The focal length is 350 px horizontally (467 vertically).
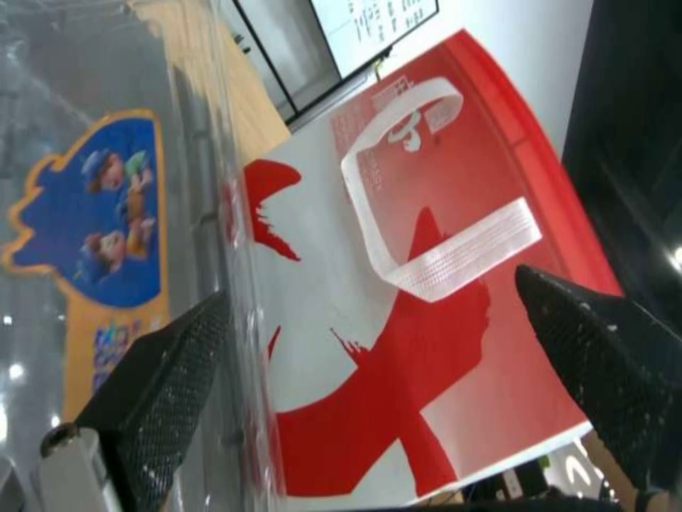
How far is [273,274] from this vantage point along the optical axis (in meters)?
0.320

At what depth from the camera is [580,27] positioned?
3043 mm

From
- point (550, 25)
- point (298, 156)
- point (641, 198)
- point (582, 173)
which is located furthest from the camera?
point (582, 173)

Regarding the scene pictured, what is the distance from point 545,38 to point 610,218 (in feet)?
6.969

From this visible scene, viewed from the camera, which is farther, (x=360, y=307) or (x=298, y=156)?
(x=298, y=156)

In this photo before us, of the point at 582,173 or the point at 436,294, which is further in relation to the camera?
the point at 582,173

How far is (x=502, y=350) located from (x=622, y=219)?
4937mm

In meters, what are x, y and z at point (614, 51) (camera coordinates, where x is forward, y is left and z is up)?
(3.112, -2.564, 1.427)

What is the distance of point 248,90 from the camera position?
602mm

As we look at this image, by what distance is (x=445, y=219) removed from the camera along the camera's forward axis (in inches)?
10.07

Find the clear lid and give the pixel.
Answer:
[106,143]

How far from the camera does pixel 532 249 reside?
0.223 metres

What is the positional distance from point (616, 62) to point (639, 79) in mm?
224

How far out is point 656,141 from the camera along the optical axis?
3.132 m

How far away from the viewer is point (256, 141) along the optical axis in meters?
0.545

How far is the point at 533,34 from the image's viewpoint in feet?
9.791

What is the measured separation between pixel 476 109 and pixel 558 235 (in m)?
0.098

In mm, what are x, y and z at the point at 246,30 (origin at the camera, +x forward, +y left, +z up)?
(2693, 694, 1337)
